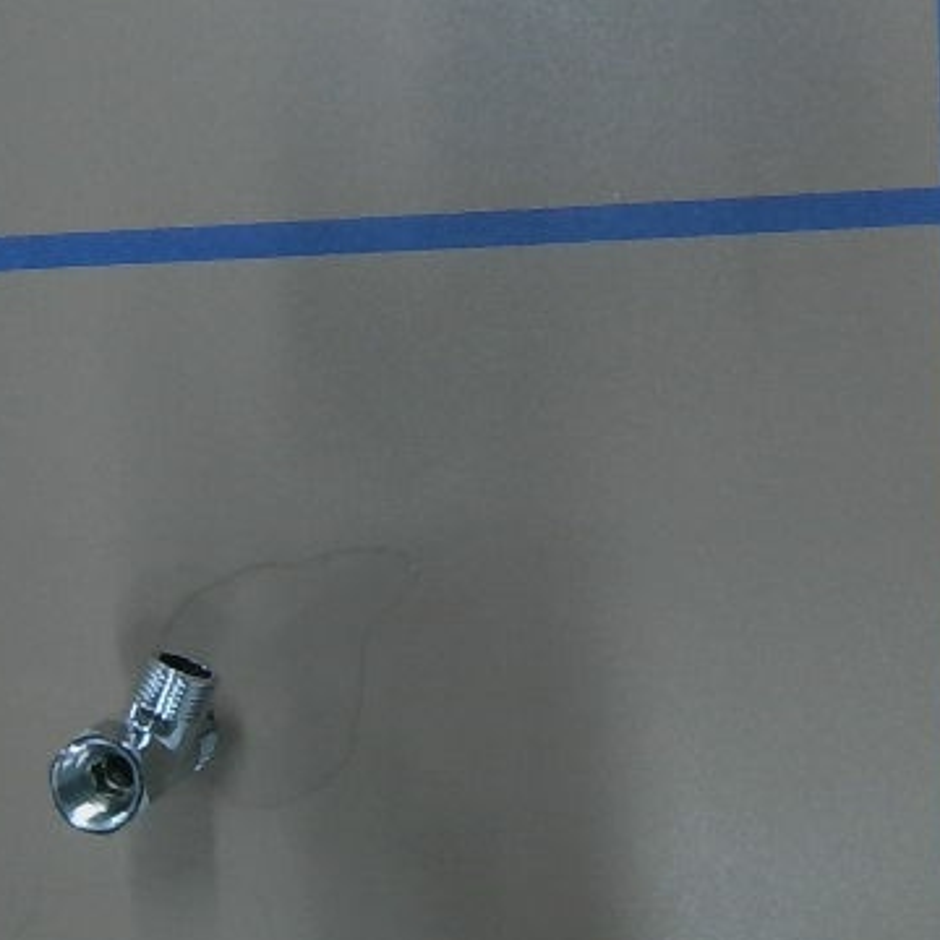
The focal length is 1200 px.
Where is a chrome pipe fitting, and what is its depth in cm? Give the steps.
Position in the image: (137, 753)
Endpoints: (68, 823), (214, 677)
Span in the image = sqrt((214 - 68)**2 + (823 - 677)**2) = 206 px
Real span ~ 5.0 cm
Distance = focal length * real span / span in the image = 1200 * 5.0 / 206 = 29.1 cm
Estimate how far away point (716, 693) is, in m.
0.337
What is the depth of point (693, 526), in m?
0.337
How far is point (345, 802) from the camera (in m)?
0.348
